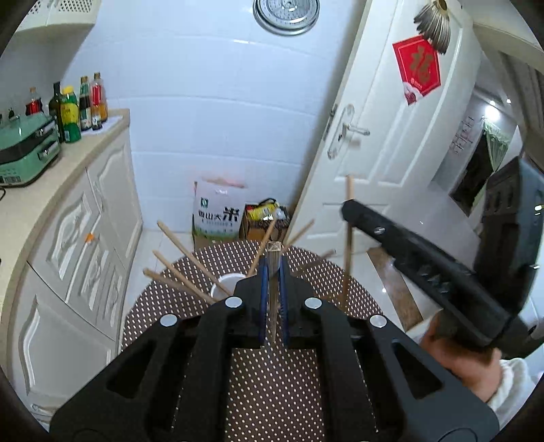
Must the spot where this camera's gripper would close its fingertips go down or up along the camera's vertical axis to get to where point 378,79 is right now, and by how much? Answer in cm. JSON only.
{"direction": "up", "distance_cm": 48.9}

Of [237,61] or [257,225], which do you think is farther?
[257,225]

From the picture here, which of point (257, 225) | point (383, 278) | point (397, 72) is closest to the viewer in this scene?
point (397, 72)

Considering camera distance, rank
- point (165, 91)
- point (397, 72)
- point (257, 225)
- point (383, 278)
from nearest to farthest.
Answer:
point (397, 72) < point (165, 91) < point (257, 225) < point (383, 278)

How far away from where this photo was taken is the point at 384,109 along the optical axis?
639 millimetres

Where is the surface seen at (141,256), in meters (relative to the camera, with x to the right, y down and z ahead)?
(-0.754, 0.272, 1.008)

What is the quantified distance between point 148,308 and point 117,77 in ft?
2.853

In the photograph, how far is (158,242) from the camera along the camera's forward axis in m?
1.121

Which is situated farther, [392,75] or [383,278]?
[383,278]

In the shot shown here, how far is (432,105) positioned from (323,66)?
1.723 ft

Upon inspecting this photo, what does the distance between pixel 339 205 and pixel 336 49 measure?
705mm

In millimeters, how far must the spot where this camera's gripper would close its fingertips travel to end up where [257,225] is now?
935

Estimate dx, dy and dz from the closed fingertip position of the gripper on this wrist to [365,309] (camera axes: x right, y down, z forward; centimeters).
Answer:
(20.8, 18.8, 26.3)

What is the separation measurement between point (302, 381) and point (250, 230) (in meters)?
0.809

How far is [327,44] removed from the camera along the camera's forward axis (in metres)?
0.623

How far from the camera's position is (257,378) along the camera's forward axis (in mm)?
250

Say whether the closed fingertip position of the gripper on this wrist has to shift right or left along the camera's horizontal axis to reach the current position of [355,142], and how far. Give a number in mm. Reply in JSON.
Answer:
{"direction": "right", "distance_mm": 313}

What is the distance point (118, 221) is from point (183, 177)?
0.385m

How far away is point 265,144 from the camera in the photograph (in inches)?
35.53

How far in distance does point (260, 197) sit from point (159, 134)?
1.976 ft

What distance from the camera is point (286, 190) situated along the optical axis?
109.5 centimetres

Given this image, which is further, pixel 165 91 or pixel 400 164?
pixel 400 164

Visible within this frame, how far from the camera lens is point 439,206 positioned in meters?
1.265

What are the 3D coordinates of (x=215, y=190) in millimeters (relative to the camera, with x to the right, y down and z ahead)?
(-239, -81, 854)

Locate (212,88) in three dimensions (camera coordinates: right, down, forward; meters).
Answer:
(-0.235, -0.472, 0.696)

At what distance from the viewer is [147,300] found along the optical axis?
30.4 cm

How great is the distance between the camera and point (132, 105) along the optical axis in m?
0.649
